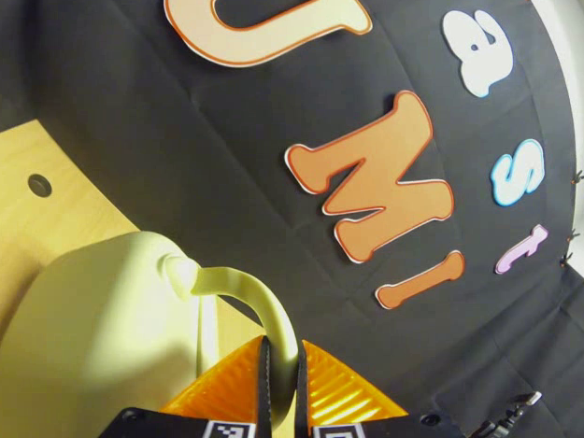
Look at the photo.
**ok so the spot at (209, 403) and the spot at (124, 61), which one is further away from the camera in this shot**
The spot at (124, 61).

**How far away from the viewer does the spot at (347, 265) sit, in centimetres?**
75 centimeters.

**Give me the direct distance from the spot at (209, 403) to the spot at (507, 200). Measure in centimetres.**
88 centimeters.

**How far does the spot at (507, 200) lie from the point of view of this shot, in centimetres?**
67 centimeters.

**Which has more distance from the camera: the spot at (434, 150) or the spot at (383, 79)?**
The spot at (434, 150).

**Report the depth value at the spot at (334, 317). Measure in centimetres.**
88 centimeters.

